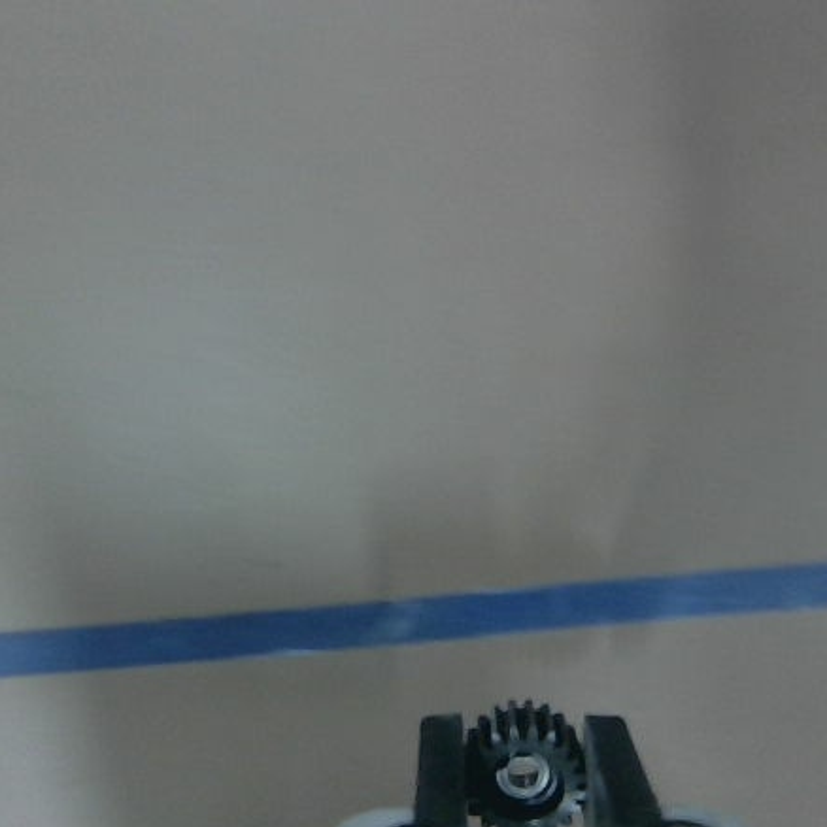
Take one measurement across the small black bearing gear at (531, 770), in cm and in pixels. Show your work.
Physical size: about 1.8 cm
Edge pixels: (467, 770), (582, 770)
Size in the image = 582 - 467 = 115 px
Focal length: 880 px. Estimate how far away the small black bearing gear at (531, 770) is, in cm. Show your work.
Distance = focal length * physical size / size in the image = 880 * 1.8 / 115 = 13.8 cm
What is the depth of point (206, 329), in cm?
18.1
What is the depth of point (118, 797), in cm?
20.1
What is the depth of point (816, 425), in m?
0.188
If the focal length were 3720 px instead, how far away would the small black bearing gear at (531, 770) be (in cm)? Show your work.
Distance = focal length * physical size / size in the image = 3720 * 1.8 / 115 = 58.2 cm
